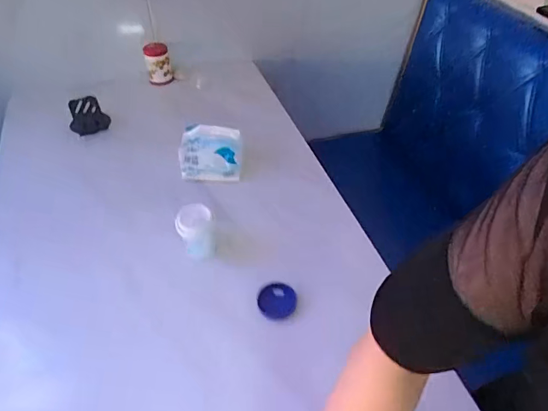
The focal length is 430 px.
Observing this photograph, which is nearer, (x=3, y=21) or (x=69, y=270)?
(x=69, y=270)

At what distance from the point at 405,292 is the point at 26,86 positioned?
50.99 inches

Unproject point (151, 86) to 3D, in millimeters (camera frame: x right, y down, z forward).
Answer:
(-295, -288, 1036)

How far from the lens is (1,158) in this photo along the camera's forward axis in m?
0.842

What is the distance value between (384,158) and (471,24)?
38.4cm

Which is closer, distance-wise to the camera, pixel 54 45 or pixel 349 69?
pixel 54 45

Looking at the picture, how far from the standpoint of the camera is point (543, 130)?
1.029 m

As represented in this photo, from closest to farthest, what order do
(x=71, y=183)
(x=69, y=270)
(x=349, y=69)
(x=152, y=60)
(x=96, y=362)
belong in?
(x=96, y=362) < (x=69, y=270) < (x=71, y=183) < (x=152, y=60) < (x=349, y=69)

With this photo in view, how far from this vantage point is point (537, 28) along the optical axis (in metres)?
0.988

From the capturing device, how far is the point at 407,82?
1176 millimetres

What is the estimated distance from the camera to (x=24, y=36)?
112.5 cm

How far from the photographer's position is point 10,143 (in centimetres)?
85.5

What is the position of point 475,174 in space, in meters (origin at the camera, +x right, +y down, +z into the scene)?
(0.516, -0.081, 1.078)

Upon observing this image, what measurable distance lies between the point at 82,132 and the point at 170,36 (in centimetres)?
37.3

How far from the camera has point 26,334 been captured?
0.594 meters

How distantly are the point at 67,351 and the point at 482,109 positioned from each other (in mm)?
1016

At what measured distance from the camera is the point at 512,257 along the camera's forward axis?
0.265m

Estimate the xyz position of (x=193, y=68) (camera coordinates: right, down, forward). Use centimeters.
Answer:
(-19.7, -33.8, 105.6)

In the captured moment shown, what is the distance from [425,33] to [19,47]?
1.089 m

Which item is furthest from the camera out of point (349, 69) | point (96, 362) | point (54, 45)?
point (349, 69)

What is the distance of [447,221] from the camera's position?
111.3cm

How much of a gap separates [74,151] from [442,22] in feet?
3.009

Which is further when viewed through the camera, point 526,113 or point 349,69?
point 349,69
